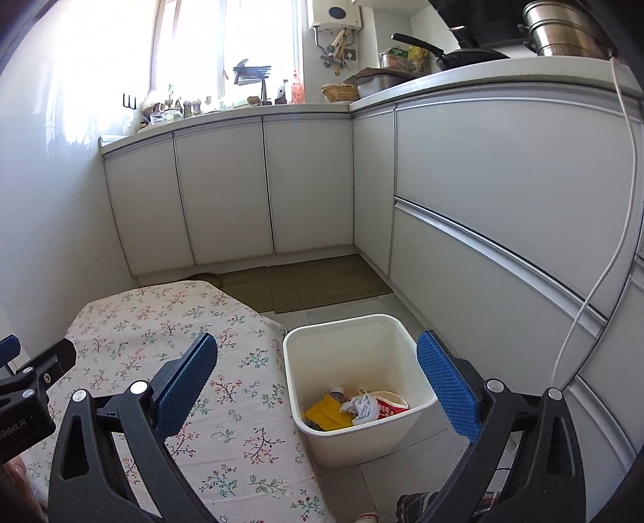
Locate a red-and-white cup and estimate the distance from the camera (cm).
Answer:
(388, 406), 41.9 cm

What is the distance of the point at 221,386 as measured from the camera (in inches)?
13.10

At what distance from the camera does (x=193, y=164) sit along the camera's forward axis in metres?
0.91

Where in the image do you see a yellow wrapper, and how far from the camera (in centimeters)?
(328, 414), 44.2 centimeters

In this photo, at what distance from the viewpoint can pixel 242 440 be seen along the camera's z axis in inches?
9.94

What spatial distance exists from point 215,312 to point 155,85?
1.73 metres

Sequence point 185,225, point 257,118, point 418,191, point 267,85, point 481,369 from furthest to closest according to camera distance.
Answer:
point 267,85, point 185,225, point 257,118, point 418,191, point 481,369

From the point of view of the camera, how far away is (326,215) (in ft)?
3.83

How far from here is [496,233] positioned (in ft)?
1.30

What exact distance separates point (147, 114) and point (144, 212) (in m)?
0.81

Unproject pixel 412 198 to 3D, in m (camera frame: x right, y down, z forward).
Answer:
(0.285, -0.203, 0.685)

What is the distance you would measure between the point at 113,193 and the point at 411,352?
4.324ft

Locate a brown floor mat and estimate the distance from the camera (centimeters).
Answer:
(322, 285), 107.4 centimeters

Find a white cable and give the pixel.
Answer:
[593, 289]

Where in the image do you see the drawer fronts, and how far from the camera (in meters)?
[503, 241], 0.383 meters

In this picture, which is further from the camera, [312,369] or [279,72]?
[279,72]

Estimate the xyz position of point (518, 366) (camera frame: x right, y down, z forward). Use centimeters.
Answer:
(40.4, 20.3, 34.6)

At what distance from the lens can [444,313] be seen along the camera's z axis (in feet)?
1.99

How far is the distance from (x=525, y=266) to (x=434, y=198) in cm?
31.8

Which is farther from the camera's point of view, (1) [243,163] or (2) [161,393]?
(1) [243,163]

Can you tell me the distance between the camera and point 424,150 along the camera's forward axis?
57.5 cm

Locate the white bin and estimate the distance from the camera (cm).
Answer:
(354, 438), 29.8 cm

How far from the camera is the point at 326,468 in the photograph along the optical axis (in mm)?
406
